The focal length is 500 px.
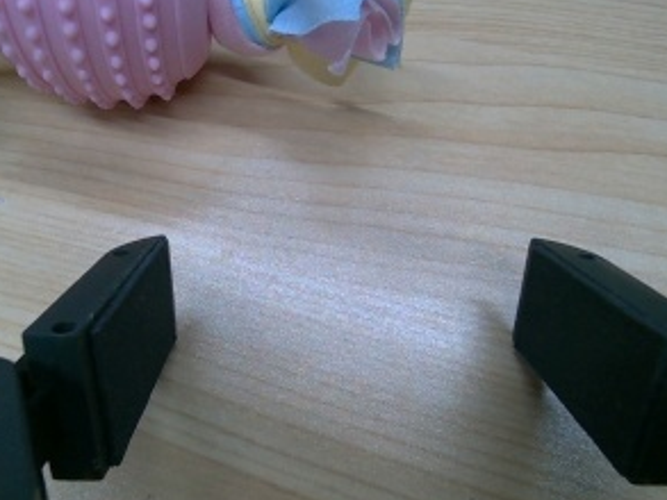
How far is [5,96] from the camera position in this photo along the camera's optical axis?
13.2 centimetres

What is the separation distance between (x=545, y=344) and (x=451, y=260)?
0.04 m

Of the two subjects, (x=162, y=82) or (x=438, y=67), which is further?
(x=438, y=67)

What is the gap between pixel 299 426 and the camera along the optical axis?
0.318 feet

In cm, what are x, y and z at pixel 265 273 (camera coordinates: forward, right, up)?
(11.2, -1.6, -0.5)

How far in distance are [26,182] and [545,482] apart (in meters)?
0.13

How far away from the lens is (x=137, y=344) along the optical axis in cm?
7.2

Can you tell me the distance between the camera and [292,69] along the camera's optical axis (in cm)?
14.3

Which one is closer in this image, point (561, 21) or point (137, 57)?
point (137, 57)

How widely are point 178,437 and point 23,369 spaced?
0.04m

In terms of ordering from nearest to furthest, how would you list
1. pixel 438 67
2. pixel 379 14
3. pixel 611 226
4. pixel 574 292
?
pixel 574 292 < pixel 379 14 < pixel 611 226 < pixel 438 67

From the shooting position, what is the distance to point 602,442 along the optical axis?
0.07 metres

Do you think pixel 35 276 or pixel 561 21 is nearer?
pixel 35 276

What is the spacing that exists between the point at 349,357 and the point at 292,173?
1.94 inches

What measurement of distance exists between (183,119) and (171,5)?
1.34 inches

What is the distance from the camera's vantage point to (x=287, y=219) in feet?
0.39

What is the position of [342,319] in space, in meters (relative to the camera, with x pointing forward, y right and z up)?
(0.108, 0.002, -0.015)

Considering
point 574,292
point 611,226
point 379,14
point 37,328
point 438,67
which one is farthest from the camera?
point 438,67

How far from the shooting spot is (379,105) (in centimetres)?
13.8

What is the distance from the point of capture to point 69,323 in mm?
60

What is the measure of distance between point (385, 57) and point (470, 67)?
49 millimetres

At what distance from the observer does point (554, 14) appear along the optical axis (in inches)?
6.33

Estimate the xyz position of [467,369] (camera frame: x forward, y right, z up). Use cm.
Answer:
(10.5, 2.8, -2.5)
